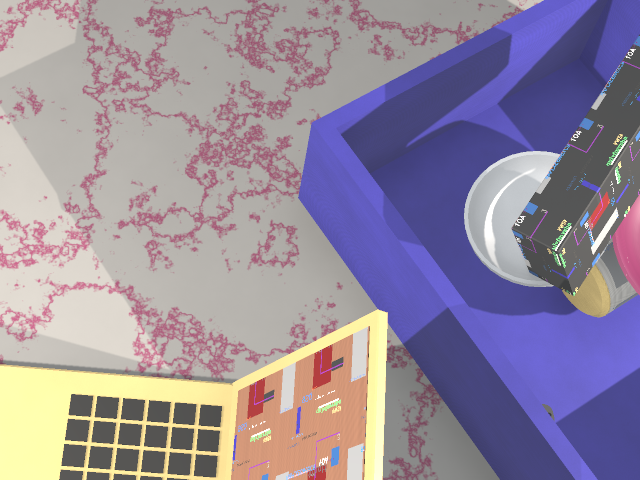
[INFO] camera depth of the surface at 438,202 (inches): 42.1
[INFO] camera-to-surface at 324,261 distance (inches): 40.9
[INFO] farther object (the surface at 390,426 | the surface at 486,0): surface at 486,0
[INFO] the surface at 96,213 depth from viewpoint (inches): 40.9
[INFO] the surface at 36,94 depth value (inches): 42.5
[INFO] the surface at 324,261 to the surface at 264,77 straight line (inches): 7.0
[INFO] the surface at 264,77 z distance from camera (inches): 43.6
